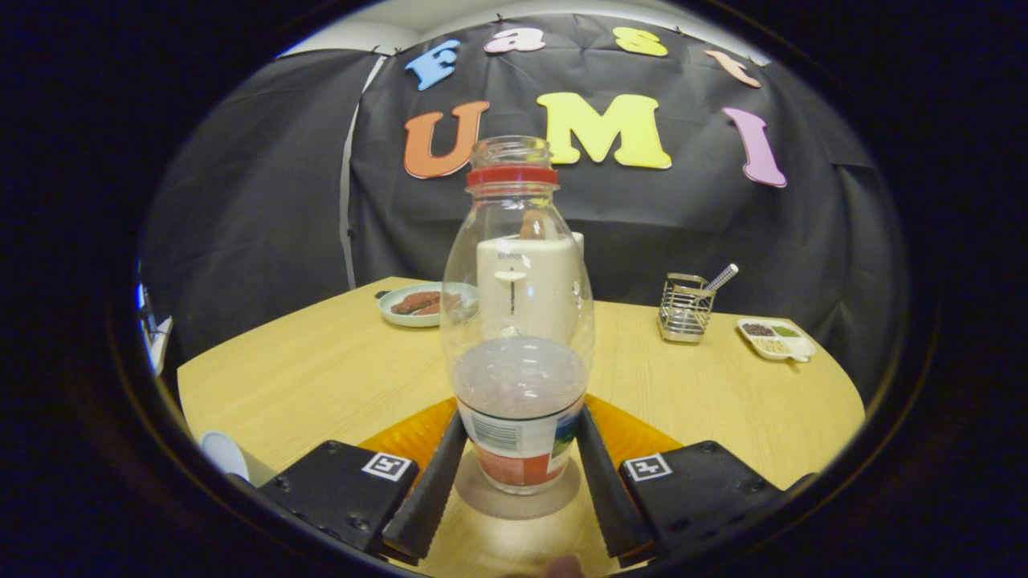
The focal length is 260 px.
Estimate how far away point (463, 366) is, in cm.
9.5
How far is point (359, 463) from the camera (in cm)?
5.8
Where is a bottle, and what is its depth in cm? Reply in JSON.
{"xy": [516, 319], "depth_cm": 8.6}
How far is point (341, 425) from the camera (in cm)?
19.6
